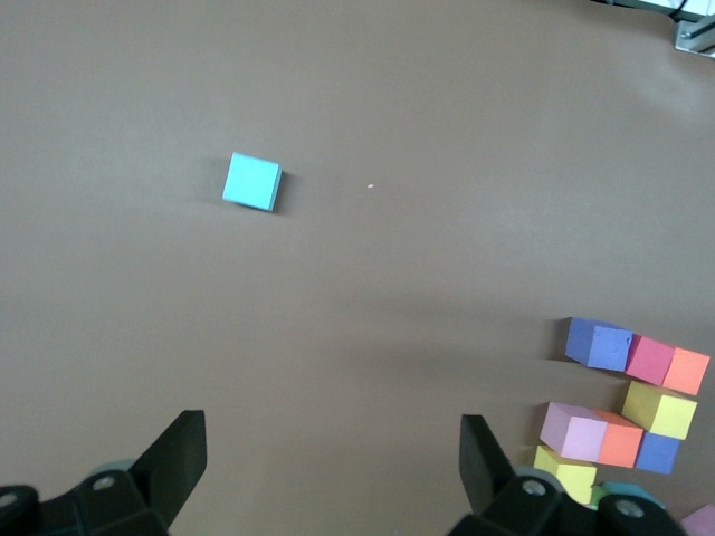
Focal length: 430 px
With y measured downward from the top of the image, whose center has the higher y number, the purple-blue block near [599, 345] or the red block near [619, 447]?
the red block

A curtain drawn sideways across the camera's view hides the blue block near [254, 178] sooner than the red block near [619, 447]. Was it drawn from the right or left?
left

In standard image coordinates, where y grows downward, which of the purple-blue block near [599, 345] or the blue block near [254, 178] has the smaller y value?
the blue block

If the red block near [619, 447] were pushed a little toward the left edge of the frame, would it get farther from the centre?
no

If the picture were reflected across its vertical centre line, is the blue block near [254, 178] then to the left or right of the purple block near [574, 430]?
right

